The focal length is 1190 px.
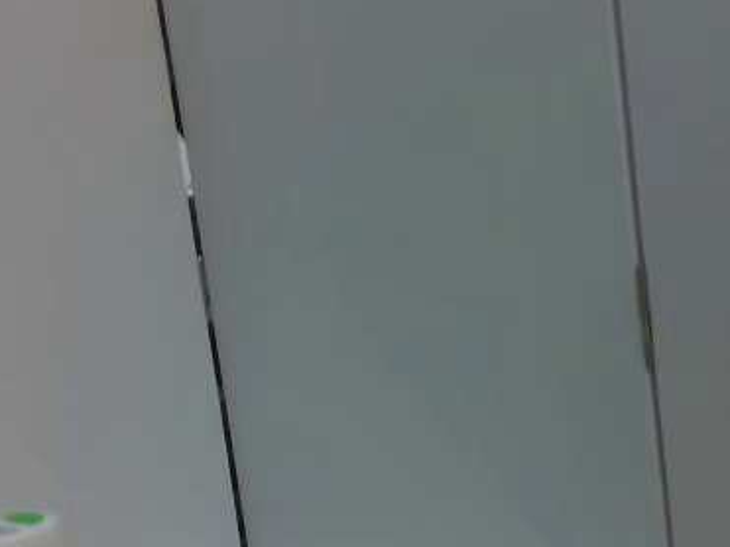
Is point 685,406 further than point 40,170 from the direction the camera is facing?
No

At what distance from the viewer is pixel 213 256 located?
846 millimetres

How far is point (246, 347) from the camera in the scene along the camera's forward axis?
82.9cm

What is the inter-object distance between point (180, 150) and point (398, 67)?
0.256 m

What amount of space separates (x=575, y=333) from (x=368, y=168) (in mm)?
178

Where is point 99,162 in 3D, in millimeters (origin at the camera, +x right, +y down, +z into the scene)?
(-175, -73, 822)

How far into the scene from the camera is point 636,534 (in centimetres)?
54.5

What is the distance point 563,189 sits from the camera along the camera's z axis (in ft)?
1.818

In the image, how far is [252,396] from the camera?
0.830 m

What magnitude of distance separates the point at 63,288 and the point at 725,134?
1.582 feet

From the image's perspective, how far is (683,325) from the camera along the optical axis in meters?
0.505

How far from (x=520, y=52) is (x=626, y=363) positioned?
15.5cm

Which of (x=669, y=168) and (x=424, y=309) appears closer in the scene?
(x=669, y=168)

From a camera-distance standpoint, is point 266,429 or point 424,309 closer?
point 424,309

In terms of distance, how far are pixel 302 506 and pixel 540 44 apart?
37.6cm

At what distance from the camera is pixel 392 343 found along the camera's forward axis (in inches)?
27.02

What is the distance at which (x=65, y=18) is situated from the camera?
81.2 cm

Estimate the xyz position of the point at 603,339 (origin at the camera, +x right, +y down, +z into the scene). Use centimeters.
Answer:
(11.1, 3.0, 54.6)

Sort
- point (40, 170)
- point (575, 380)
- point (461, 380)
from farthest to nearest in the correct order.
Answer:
1. point (40, 170)
2. point (461, 380)
3. point (575, 380)

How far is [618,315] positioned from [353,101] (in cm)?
22.4

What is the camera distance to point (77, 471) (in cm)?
81.1

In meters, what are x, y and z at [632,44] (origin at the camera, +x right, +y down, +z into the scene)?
(0.114, -0.098, 0.508)

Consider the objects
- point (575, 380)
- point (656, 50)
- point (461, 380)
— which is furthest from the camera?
point (461, 380)
